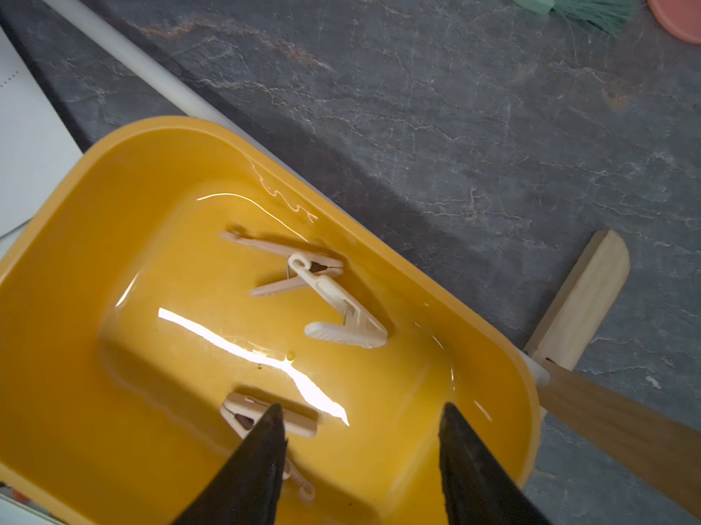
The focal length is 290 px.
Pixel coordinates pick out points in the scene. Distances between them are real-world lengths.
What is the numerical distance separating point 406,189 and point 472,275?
0.075m

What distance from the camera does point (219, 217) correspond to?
0.193 meters

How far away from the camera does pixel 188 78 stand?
19.7cm

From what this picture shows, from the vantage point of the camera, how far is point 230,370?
0.635ft

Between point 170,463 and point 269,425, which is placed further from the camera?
point 170,463

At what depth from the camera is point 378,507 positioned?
7.80 inches

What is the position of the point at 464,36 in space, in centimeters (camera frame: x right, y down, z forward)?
(8.3, -15.5, 21.0)

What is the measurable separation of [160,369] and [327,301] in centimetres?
11.2

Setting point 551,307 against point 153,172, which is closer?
point 153,172

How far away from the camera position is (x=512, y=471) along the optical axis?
0.148 m

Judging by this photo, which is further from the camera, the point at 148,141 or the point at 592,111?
the point at 592,111

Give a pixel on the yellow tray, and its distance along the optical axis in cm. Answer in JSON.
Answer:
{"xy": [51, 204], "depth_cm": 12.7}

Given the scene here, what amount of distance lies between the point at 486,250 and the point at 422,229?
5.0 centimetres

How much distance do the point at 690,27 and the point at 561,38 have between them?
104 millimetres

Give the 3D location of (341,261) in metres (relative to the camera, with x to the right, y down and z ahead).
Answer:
(-0.005, -0.001, 0.193)

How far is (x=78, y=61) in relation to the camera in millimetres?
192

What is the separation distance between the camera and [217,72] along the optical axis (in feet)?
0.650

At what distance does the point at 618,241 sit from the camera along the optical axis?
0.672ft
